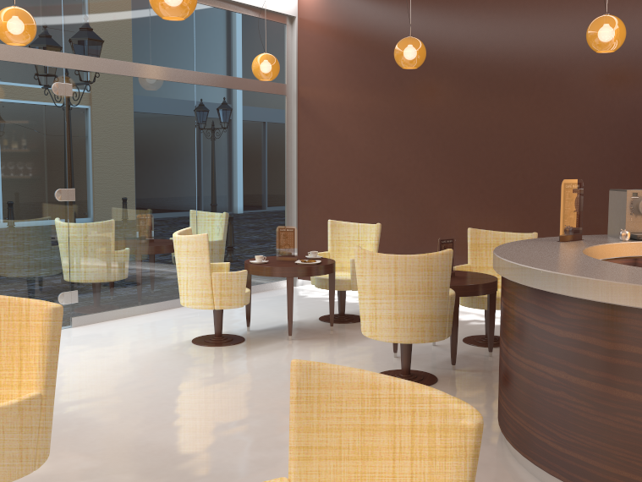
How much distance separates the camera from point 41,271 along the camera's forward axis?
7.17 metres

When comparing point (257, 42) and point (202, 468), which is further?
point (257, 42)

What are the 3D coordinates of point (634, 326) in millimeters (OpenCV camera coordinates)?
(1353, 370, 3182)

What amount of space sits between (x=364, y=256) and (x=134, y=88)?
378 centimetres

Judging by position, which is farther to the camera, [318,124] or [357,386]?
[318,124]

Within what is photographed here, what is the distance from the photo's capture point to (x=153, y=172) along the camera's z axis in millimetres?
8109

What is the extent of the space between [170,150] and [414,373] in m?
4.01

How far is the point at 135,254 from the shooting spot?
800 centimetres

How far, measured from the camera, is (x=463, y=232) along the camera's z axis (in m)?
8.29

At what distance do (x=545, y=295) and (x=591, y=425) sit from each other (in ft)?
2.11

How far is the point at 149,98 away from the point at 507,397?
17.7ft

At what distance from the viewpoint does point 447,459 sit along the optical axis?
189 centimetres

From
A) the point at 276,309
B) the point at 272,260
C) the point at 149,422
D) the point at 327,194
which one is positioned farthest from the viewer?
the point at 327,194

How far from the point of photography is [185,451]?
167 inches

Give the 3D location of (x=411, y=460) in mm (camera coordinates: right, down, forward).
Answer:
(249, 603, 2055)

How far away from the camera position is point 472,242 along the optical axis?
7.06 m

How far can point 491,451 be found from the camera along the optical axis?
417 cm

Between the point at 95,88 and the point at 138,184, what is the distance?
1.08m

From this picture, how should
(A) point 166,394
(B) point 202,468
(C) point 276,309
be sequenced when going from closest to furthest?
1. (B) point 202,468
2. (A) point 166,394
3. (C) point 276,309

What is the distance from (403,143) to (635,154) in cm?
284

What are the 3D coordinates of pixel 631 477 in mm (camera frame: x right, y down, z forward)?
(1360, 1036, 3236)

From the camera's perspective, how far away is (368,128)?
29.8ft

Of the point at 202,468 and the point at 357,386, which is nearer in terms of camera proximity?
the point at 357,386
